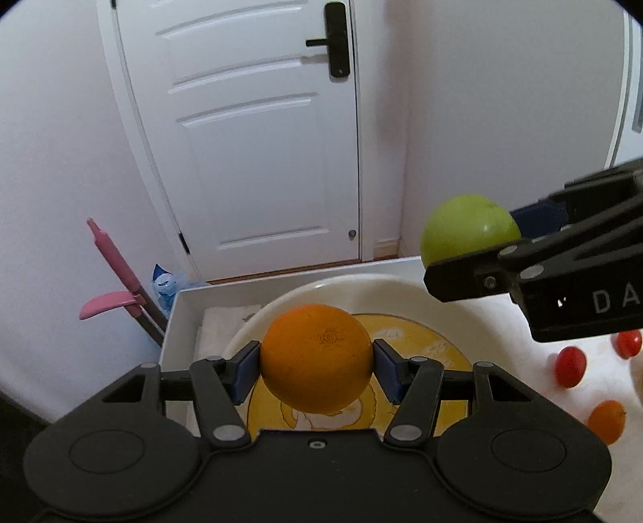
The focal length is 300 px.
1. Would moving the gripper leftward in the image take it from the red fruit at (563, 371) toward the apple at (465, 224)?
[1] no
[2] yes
[2] yes
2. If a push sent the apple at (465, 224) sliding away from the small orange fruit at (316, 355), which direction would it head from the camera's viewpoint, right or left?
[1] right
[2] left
[1] right
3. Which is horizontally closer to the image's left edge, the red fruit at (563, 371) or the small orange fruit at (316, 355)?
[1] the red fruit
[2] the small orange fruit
[2] the small orange fruit
